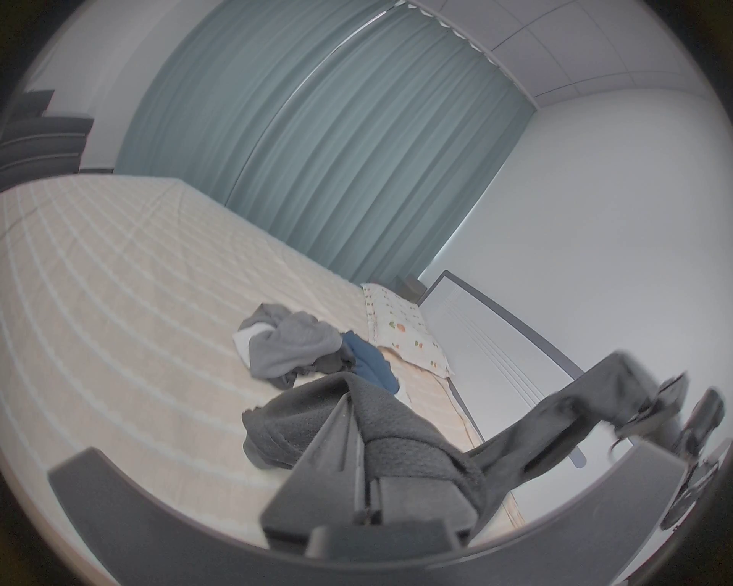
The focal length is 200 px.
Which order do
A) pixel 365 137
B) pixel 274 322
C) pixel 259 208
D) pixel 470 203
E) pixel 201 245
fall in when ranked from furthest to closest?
pixel 470 203 > pixel 259 208 > pixel 365 137 > pixel 201 245 > pixel 274 322

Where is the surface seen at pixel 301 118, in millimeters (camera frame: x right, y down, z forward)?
(-468, -1274, 1115)

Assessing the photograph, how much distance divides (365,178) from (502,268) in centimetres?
112.1

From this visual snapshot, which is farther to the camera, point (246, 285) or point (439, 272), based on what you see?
point (439, 272)

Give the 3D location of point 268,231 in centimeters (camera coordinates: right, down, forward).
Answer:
(-77.0, -48.0, 142.7)

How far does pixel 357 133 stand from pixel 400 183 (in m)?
0.502

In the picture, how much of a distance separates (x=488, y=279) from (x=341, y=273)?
110.3 cm

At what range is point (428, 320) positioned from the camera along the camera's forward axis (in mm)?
1254

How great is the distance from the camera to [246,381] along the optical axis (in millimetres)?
337

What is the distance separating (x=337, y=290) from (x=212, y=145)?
1557 millimetres

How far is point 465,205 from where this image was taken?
1514 mm

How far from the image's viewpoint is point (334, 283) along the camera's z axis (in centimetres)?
111.6

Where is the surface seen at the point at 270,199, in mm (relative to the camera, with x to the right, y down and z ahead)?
(-728, -707, 1332)

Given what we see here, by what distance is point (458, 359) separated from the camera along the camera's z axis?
35.32 inches

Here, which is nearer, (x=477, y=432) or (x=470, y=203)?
(x=477, y=432)

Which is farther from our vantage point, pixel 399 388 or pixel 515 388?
pixel 515 388

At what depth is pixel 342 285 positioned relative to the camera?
115.5 cm

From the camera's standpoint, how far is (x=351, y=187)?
1.376 meters

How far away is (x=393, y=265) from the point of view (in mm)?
1716

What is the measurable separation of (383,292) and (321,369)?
819 millimetres

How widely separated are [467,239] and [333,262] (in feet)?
3.515

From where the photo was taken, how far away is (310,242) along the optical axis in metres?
1.504

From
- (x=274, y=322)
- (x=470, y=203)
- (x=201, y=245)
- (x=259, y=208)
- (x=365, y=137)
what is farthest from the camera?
(x=470, y=203)
